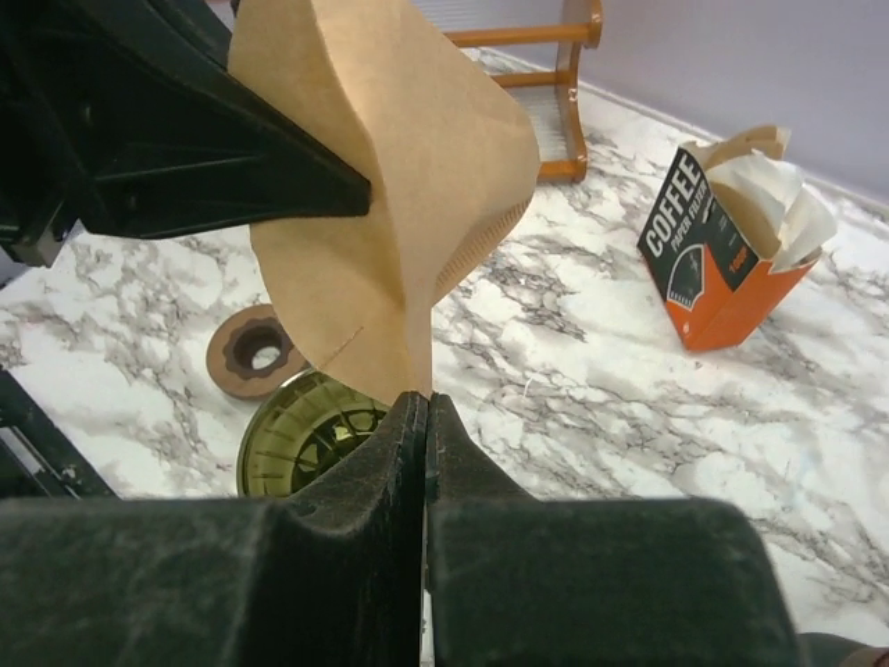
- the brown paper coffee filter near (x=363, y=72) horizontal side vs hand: left
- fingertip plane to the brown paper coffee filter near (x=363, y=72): 5.6 centimeters
